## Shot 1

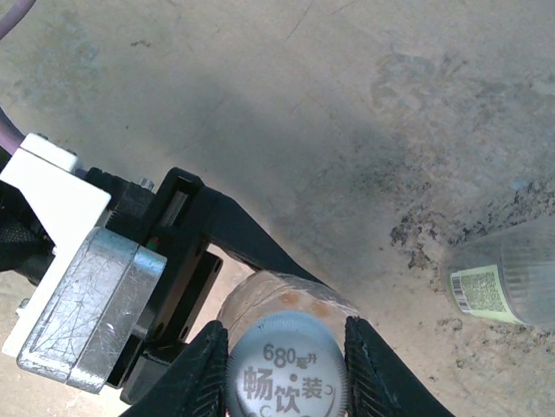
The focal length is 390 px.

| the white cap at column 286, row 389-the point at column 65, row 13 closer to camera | the white cap at column 286, row 389 |
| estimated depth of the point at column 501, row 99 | 37 cm |
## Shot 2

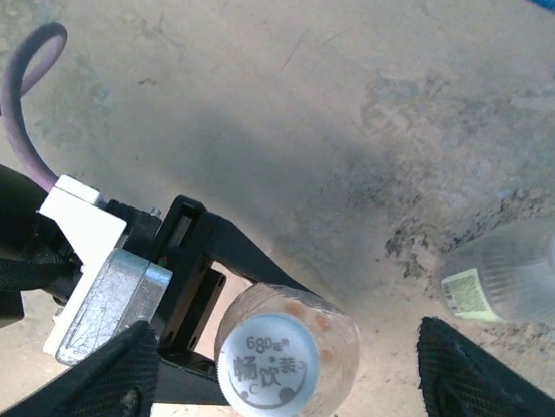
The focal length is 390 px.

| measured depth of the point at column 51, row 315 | 40 cm |
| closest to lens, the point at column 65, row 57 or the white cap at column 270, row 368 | the white cap at column 270, row 368 |
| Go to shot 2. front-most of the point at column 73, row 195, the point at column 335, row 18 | the point at column 73, row 195 |
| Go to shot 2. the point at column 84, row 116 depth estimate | 45 cm |
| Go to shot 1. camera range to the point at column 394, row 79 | 39 cm |
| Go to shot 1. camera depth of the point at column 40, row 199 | 11 cm |
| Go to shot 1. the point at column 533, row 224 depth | 21 cm |
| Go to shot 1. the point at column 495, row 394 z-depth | 32 cm |
